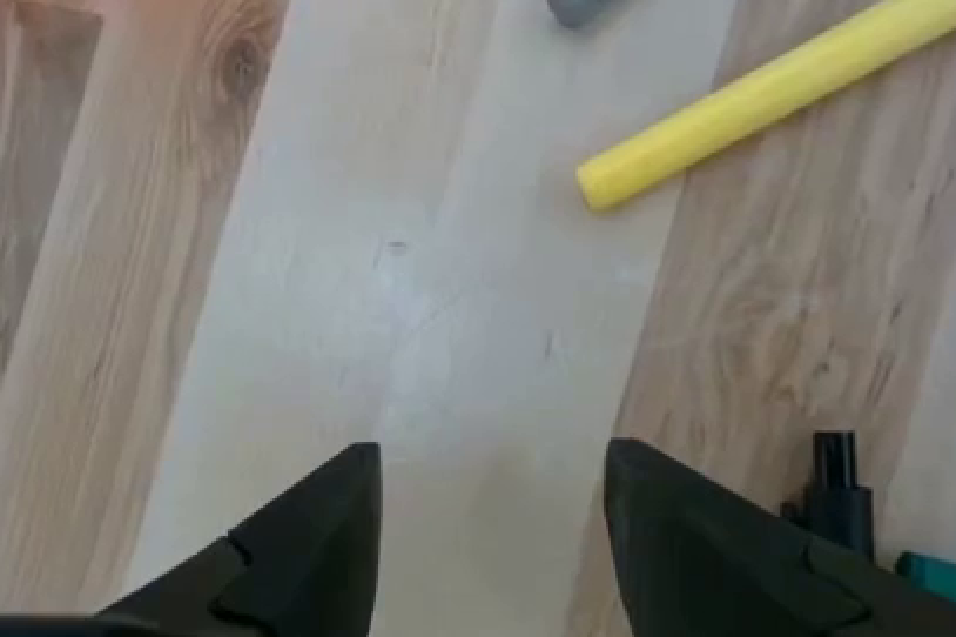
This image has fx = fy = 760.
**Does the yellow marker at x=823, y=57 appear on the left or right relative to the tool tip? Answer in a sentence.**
Horizontally, the yellow marker at x=823, y=57 is offset from the gripper to the right.

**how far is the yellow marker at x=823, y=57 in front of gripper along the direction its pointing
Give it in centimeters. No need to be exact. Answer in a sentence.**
Along the gripper's pointing direction, the yellow marker at x=823, y=57 lies ahead of the fingertips by 4 centimetres.

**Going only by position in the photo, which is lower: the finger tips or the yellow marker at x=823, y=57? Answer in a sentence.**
In the photo, the finger tips appear lower than the yellow marker at x=823, y=57.

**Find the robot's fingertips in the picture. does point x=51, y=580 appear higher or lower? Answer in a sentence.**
In the picture, point x=51, y=580 appears lower than the robot's fingertips.

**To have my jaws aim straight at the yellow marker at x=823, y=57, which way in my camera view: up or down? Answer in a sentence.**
In the gripper's camera frame, the direction toward the yellow marker at x=823, y=57 is up.

